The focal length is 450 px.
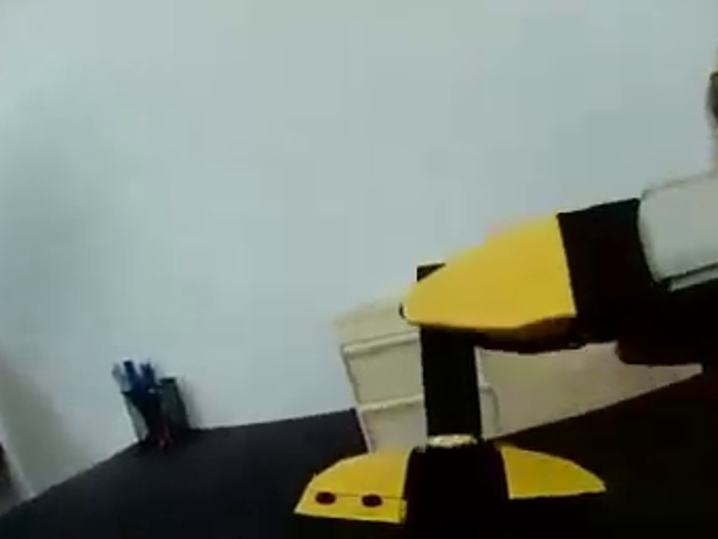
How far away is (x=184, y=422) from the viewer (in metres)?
0.658

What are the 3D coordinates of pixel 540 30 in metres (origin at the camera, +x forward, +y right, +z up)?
(0.562, 0.257, 0.363)

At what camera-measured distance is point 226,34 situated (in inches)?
26.25

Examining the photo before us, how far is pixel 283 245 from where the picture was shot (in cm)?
64.7

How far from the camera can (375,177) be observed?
617 millimetres

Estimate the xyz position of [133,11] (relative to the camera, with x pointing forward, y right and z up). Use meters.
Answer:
(0.717, -0.494, 0.500)

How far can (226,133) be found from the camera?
0.664m

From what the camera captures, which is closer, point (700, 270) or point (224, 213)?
point (700, 270)

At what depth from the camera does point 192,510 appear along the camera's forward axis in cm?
36.9

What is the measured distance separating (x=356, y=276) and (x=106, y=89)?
0.625 meters

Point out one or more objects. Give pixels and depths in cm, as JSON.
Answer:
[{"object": "dark pen holder", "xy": [152, 413], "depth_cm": 60.9}, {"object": "black table", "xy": [198, 470], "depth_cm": 48.8}]

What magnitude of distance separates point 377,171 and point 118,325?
1.742ft

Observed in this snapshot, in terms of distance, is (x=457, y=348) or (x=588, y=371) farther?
(x=588, y=371)

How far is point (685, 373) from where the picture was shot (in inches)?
13.48

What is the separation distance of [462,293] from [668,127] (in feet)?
2.098

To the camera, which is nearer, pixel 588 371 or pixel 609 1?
pixel 588 371

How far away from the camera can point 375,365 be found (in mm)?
413

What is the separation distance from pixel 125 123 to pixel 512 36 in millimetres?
680
